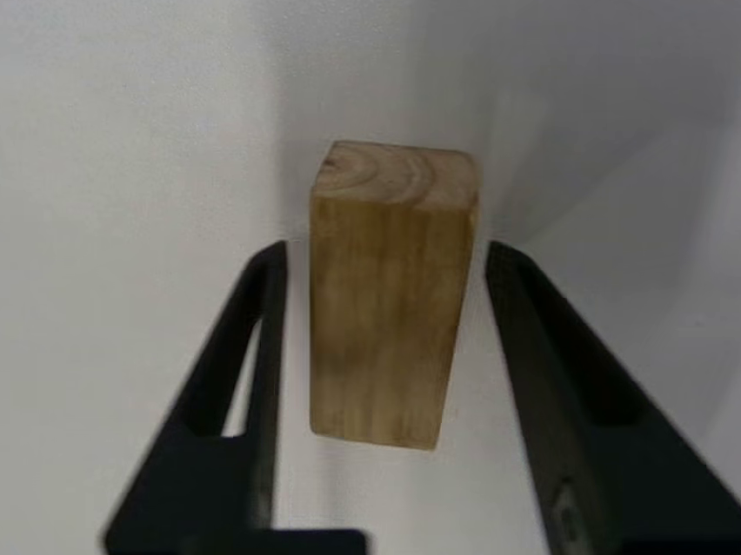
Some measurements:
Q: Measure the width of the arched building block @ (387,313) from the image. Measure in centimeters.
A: 3.1 centimeters.
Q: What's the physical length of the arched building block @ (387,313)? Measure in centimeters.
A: 6.9 centimeters.
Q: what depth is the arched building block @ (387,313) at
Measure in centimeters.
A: 11.4 centimeters.
